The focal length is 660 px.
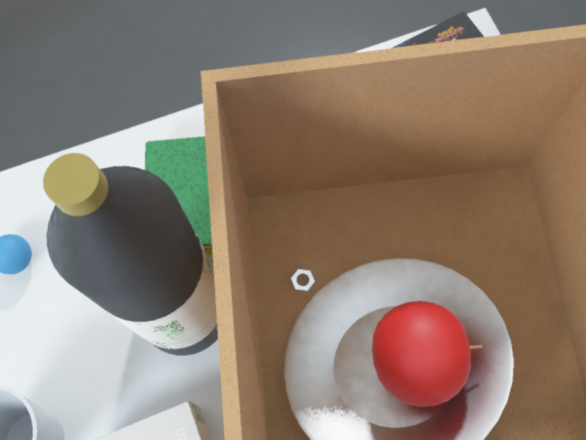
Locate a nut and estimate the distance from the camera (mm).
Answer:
(305, 274), 631 mm

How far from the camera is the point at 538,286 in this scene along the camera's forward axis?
2.057 feet

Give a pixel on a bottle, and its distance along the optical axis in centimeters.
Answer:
[131,251], 38.5 centimeters

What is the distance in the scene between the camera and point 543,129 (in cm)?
59.5

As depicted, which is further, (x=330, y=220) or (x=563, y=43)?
(x=330, y=220)

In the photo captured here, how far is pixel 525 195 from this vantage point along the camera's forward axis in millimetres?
659

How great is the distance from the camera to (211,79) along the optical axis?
467 millimetres

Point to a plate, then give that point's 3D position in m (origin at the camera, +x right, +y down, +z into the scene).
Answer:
(346,373), at (0.047, 0.136, 0.592)

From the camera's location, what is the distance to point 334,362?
601 millimetres

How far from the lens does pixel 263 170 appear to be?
2.011 feet

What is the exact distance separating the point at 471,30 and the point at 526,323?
28.0 cm

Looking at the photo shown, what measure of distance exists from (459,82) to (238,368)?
0.879ft

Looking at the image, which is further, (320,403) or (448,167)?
(448,167)

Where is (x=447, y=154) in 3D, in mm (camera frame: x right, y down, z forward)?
(143, -61, 622)

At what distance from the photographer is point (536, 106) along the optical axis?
554mm

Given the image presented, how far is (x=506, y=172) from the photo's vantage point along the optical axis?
66.8cm

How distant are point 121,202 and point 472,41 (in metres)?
0.268

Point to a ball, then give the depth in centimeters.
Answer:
(10,254), 62.2 centimeters

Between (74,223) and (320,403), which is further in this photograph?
(320,403)

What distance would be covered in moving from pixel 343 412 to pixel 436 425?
78 mm

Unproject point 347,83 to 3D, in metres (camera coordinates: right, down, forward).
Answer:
(0.040, -0.099, 0.488)
